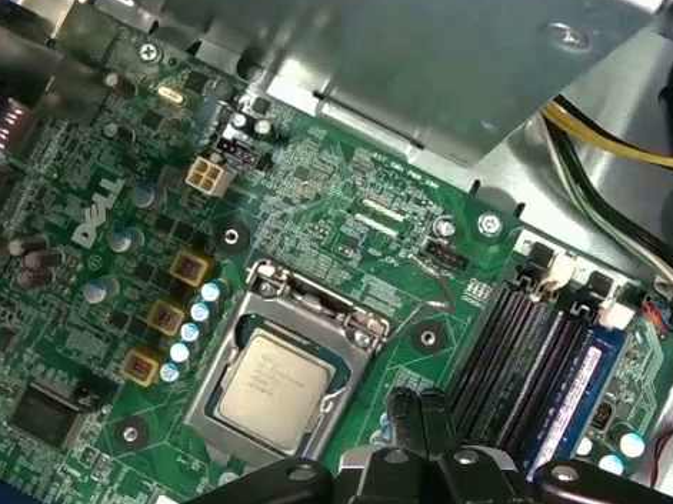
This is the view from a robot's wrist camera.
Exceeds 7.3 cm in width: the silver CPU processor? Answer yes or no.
no
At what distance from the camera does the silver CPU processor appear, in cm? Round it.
19
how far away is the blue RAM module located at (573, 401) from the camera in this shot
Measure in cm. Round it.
17
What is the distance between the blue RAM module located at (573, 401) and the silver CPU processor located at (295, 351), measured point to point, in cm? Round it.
9
